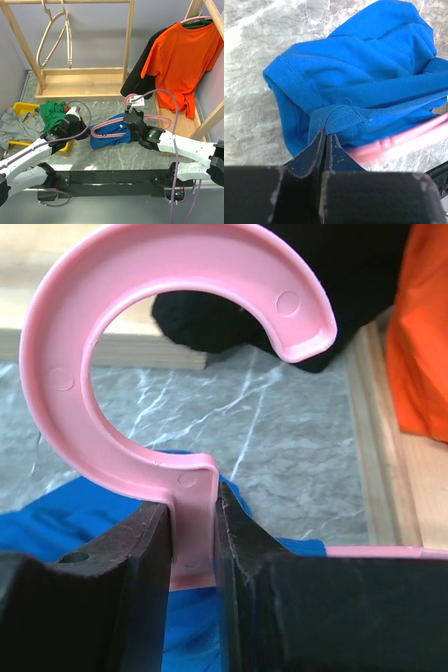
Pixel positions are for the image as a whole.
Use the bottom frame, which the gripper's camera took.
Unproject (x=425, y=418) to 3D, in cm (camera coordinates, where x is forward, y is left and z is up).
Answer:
(35.5, -19.0, 2.8)

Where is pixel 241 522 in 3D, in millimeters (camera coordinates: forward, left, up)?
(100, -5, -20)

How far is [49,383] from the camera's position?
0.283 feet

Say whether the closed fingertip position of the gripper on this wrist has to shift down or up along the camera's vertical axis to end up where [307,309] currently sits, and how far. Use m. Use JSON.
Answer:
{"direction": "up", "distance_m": 0.051}

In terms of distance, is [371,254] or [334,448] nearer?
[371,254]

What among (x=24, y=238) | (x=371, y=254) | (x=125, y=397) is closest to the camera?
(x=371, y=254)

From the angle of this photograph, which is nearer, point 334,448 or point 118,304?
point 118,304

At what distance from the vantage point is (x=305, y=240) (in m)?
0.289

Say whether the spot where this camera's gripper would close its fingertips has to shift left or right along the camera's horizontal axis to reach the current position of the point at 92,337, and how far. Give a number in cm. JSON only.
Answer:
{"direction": "left", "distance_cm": 1.8}

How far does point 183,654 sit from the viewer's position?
0.261m

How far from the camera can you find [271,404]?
0.383 meters

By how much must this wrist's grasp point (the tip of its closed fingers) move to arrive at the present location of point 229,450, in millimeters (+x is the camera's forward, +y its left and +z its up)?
(208, -17, 15)

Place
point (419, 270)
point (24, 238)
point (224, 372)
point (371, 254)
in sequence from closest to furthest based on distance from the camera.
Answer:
point (419, 270)
point (371, 254)
point (224, 372)
point (24, 238)

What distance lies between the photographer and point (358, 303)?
1.180ft

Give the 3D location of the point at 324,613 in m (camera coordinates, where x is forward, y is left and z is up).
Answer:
(0.031, -0.008, -0.014)

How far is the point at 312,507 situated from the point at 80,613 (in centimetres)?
31.1

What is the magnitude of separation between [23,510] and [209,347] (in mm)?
221

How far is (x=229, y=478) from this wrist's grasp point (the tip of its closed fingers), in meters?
0.198

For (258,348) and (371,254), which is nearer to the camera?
(371,254)

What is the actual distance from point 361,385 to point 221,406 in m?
0.140

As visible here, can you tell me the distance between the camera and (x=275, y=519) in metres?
0.335

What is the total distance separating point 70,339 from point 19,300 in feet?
1.292

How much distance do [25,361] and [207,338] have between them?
10.80 inches

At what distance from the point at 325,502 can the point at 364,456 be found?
0.195 feet

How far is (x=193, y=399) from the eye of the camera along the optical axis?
14.77 inches

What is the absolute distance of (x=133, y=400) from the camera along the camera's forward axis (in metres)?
0.367

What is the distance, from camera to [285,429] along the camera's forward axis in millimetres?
373
